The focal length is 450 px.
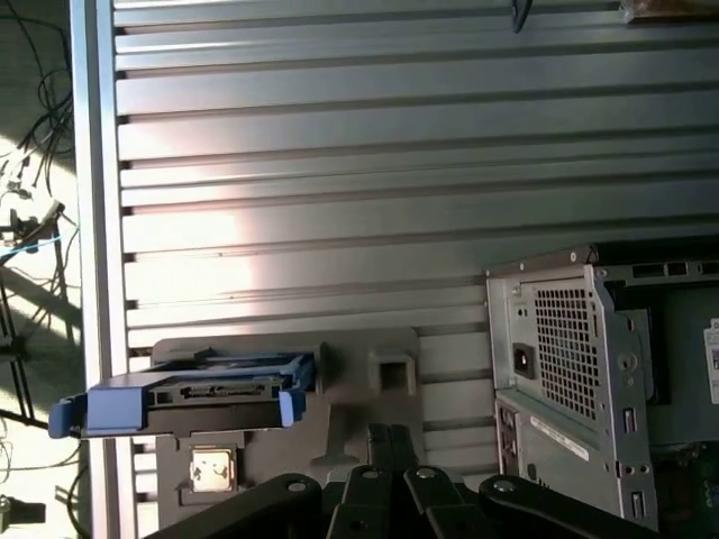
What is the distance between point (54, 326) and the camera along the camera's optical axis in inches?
46.47

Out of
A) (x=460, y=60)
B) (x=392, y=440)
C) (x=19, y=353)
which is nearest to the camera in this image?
(x=392, y=440)

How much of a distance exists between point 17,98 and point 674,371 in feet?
5.104

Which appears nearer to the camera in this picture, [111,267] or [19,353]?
[111,267]

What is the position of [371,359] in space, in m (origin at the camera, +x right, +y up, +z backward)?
(0.009, -0.068, -0.358)

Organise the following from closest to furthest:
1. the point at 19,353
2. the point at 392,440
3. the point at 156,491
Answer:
the point at 392,440 → the point at 156,491 → the point at 19,353

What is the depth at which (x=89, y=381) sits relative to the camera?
365mm

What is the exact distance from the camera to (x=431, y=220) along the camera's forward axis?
1.249 feet

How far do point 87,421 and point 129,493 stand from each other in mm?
196

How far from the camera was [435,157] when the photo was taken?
38.4 cm

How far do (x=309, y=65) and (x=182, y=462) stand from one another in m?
0.348

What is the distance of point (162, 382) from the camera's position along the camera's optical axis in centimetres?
23.2

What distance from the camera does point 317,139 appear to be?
38.2 cm

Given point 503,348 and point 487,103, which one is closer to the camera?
point 503,348

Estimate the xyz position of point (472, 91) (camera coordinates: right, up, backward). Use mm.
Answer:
(99, 162, -388)

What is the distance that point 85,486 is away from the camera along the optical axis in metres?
1.168

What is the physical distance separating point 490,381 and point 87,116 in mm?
410

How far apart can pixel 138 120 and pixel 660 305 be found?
1.320 ft

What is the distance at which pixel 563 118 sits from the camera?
0.388 meters

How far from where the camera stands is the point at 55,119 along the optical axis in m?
1.199

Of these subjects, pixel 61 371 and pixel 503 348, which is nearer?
pixel 503 348

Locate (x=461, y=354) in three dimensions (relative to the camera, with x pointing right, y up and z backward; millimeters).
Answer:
(86, -67, -376)

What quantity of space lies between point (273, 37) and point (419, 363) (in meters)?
0.309
